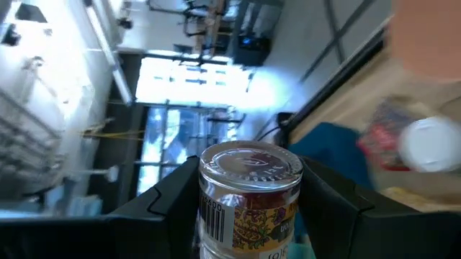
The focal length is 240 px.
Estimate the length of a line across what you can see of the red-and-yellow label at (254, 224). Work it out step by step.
Real span ≈ 3.6 cm
Edges: (201, 220), (293, 228)
Span in pixels = √((293 - 201)² + (228 - 220)²) = 92 px
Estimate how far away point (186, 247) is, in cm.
7.7
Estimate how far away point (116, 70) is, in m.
4.561
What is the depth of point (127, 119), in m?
4.719
